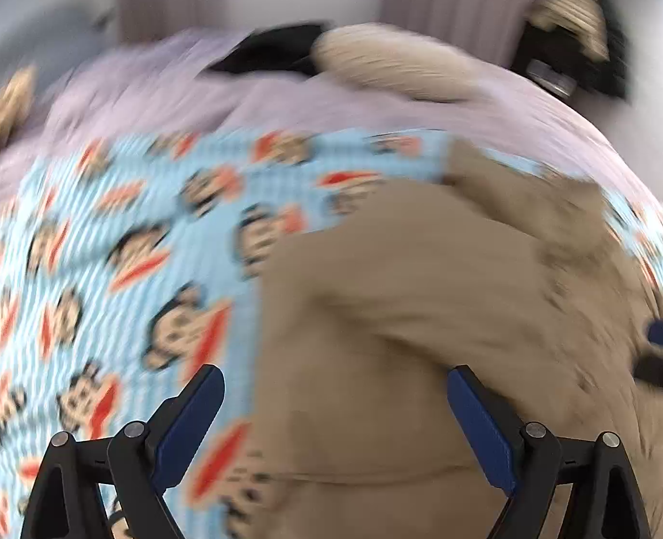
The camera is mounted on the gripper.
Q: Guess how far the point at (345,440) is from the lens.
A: about 5.6 in
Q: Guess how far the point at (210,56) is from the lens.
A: about 27.1 in
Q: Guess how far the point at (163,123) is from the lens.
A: about 15.9 in
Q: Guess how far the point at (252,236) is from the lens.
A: about 10.3 in
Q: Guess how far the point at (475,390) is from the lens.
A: about 3.4 in
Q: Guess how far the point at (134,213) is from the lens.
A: about 10.2 in
